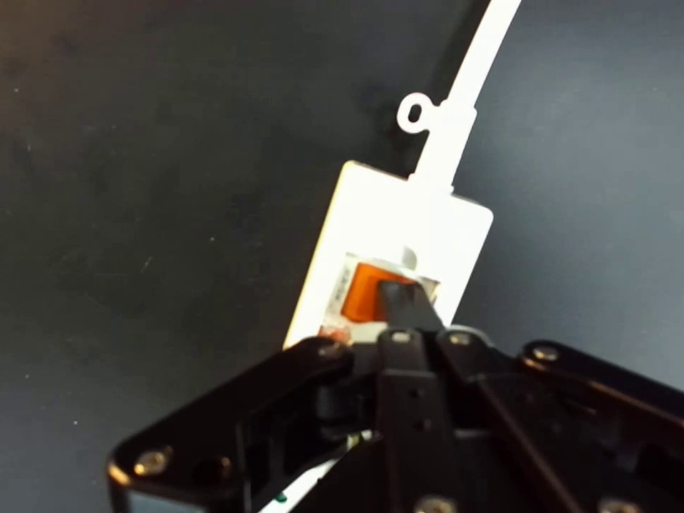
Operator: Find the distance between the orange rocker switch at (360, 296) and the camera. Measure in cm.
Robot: Looks like 17.4 cm.
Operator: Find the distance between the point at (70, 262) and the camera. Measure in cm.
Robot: Looks like 20.8 cm.
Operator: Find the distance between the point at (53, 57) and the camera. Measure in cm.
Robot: Looks like 19.2 cm.
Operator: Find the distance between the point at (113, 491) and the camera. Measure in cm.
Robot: Looks like 7.7 cm.
